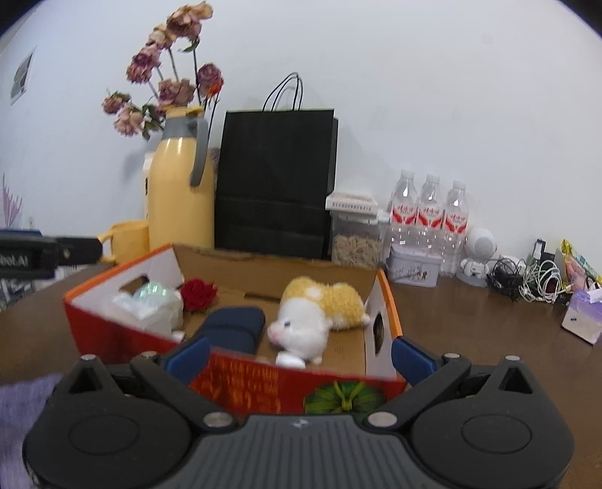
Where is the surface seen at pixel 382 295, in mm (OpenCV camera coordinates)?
(94, 27, 317)

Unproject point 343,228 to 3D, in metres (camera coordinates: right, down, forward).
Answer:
(0.082, -0.086, 0.543)

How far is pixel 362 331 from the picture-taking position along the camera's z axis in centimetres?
34.9

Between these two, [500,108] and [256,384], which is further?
[500,108]

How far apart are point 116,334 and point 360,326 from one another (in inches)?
11.22

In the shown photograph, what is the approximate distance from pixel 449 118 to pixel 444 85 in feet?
0.29

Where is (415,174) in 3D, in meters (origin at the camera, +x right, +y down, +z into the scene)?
(0.264, -0.225, 0.585)

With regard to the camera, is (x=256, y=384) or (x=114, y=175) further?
(x=114, y=175)

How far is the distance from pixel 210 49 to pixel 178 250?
2.026 ft

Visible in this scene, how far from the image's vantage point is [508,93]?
44.5 cm

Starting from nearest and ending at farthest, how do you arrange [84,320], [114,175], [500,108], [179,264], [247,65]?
[84,320]
[179,264]
[500,108]
[247,65]
[114,175]

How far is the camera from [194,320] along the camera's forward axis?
1.113 feet

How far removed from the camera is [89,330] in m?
0.21

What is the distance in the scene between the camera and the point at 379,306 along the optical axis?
1.046 feet

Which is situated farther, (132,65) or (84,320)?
(132,65)

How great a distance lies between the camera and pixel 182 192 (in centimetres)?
46.0

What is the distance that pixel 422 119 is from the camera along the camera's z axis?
0.54 meters

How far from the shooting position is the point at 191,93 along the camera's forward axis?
469 mm

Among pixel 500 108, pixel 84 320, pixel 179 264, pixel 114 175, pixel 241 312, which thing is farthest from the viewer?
pixel 114 175

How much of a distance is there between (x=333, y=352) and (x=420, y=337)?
0.13m

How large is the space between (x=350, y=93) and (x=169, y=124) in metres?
0.41

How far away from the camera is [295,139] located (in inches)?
20.48
